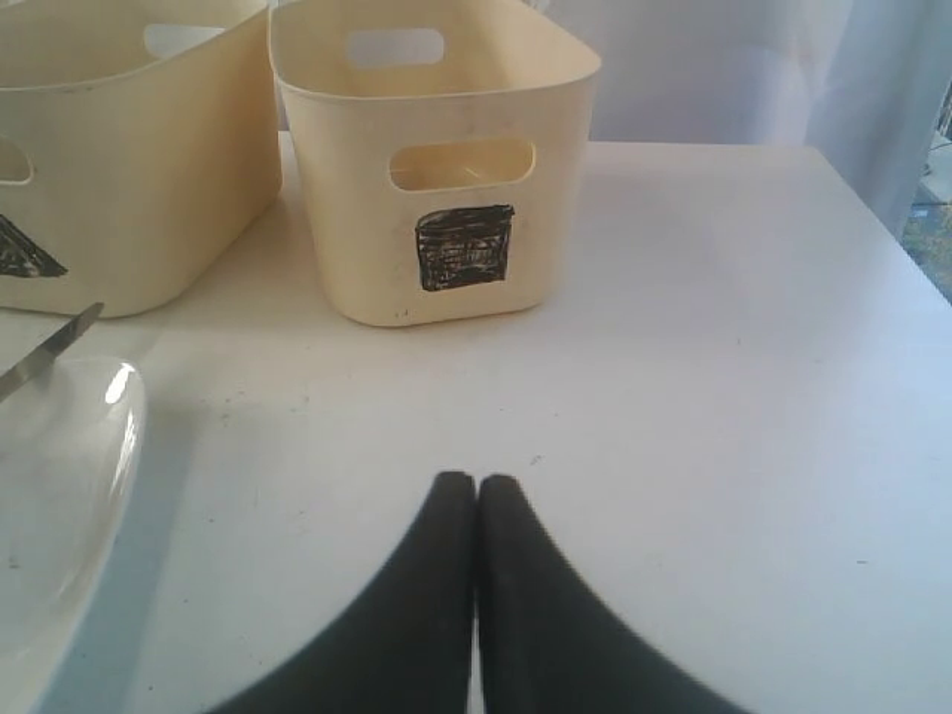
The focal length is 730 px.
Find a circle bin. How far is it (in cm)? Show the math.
Position in the image: (441, 112)
Edges: (298, 162), (579, 162)
Apparent size = 579 - 298 = 281 px
Actual size ≈ 15.4 cm
Distance = focal length × actual size / apparent size = 730 × 15.4 / 281 = 40.0 cm
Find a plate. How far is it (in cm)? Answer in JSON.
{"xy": [70, 424], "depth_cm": 37.5}
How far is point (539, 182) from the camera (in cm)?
40.6
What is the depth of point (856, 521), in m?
0.329
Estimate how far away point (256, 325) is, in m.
0.461
